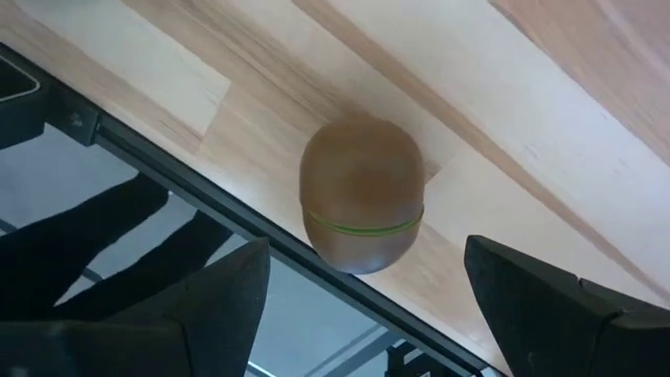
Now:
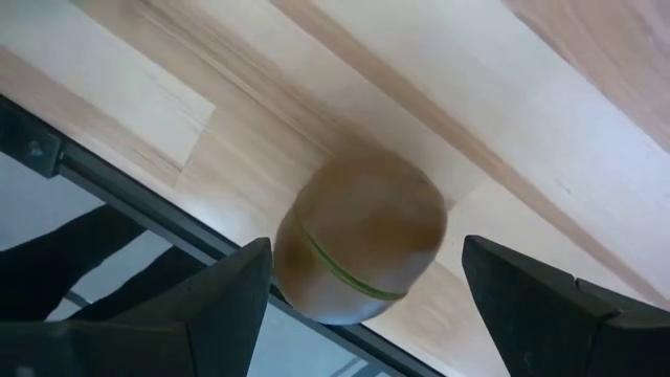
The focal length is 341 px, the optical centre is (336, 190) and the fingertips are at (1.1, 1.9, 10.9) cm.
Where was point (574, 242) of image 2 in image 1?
[546, 206]
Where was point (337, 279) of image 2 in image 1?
[345, 234]
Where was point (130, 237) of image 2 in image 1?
[152, 210]
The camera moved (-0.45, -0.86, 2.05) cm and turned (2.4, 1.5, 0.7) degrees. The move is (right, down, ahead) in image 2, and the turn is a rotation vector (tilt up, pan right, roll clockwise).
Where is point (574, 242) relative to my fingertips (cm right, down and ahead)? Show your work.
In image 1: (546, 206)
Lens distortion: small
With the camera's turn undone = (546, 206) rotated by (-2.4, -1.5, -0.7) degrees = (535, 218)
Disparity in x = 535 − 574 = -39 px
Pixels from centre = 535 − 336 = 199 px
Depth = (focal length × move right − pixels from centre × move ahead) / disparity = (341 × (-0.45) − 199 × 2.05) / (-39) = (-153.45 − 407.95) / (-39) = -561.4 / (-39) = 14.4 cm
Right of the camera = (x − centre x) × depth / focal length = (574 − 336) × 14.4 / 341 = 10.1 cm
Down from the camera = (y − centre y) × depth / focal length = (242 − 190) × 14.4 / 341 = 2.2 cm
From the fingertips = (right, down, depth) − fingertips = (10.1, 2.2, 14.4) − (1.1, 1.9, 10.9) = (9.0, 0.3, 3.5) cm
If I closed now, would that point be between the fingertips? no
